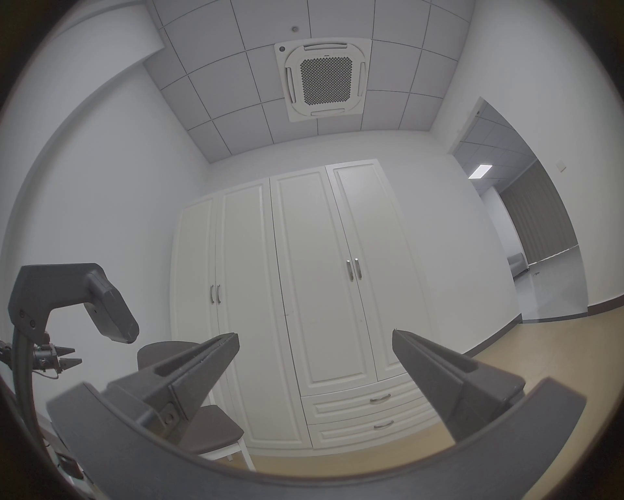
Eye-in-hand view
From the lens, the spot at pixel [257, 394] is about 70.3 cm away.
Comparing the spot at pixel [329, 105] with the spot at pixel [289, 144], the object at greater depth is the spot at pixel [289, 144].
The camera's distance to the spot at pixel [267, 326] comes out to 81.9 cm.
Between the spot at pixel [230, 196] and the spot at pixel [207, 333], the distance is 90.3 cm.
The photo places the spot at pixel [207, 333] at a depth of 81.9 cm.
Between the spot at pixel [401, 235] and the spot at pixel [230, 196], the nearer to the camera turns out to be the spot at pixel [401, 235].
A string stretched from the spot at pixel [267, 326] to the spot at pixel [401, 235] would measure 90.0 cm.
